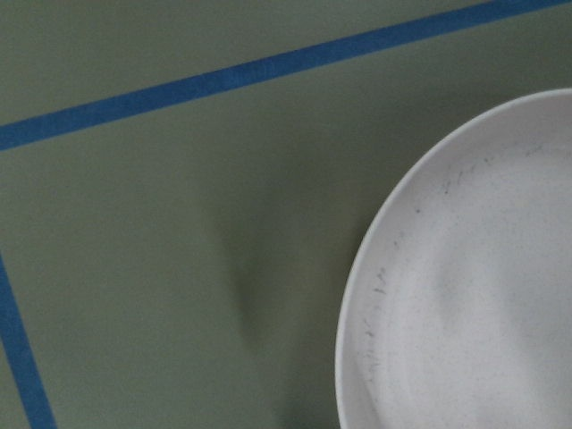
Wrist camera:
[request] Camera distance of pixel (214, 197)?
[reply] That's 18.3 centimeters.
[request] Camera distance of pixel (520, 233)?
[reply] That's 18.9 centimeters.
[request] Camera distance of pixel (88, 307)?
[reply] That's 17.6 centimeters.
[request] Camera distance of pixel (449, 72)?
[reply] That's 19.7 centimeters.
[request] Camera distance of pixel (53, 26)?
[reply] That's 17.3 centimeters.
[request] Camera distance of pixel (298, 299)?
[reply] That's 18.9 centimeters.
